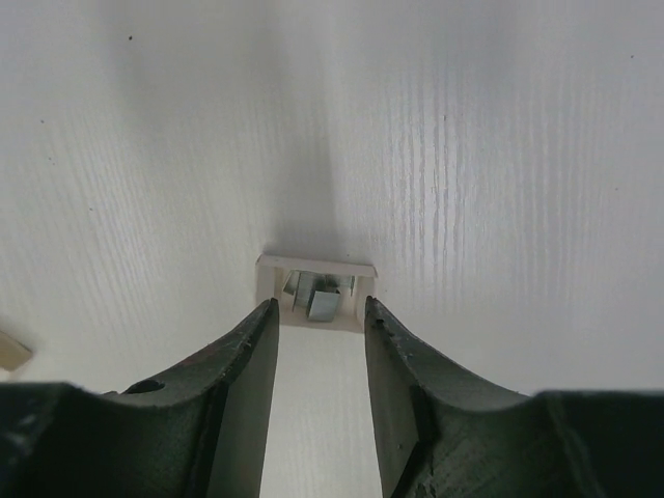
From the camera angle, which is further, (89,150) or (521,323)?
(521,323)

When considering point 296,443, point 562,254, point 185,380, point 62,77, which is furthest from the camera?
point 296,443

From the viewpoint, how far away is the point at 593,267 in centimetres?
19.1

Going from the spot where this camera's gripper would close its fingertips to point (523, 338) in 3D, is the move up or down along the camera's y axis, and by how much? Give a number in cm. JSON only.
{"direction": "down", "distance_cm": 2.3}

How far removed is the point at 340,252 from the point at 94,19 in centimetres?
13.8

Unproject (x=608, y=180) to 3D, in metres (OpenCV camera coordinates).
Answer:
(0.122, -0.032, 0.178)

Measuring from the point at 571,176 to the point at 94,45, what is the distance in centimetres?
20.8

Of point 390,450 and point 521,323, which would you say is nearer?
point 390,450

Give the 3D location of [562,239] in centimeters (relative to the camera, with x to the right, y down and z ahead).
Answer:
(10.7, -0.6, 18.6)

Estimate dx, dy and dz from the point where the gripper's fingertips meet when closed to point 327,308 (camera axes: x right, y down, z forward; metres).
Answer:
(0.002, 0.006, 0.042)

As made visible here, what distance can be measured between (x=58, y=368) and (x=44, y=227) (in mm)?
76

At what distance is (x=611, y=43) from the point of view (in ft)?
0.529

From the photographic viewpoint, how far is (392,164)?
176 millimetres

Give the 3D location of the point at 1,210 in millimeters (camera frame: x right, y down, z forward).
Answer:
(-150, -19, 183)

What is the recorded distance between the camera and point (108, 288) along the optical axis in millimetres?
195

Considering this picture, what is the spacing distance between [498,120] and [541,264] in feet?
0.230

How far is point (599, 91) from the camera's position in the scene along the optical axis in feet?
0.547

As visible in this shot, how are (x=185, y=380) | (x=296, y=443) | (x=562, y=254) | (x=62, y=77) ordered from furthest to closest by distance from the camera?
(x=296, y=443)
(x=562, y=254)
(x=62, y=77)
(x=185, y=380)

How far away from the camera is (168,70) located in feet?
0.540

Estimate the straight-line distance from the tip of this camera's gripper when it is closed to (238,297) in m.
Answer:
0.063

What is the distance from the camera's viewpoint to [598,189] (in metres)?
0.179

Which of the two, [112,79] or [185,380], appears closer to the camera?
[185,380]

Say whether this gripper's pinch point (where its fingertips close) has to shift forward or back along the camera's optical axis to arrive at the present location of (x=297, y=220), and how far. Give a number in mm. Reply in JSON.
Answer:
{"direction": "forward", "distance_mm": 35}

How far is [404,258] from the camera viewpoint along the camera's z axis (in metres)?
0.190

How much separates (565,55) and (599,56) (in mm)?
14

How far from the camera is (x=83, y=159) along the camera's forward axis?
0.576 ft

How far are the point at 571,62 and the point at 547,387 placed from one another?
0.157 metres
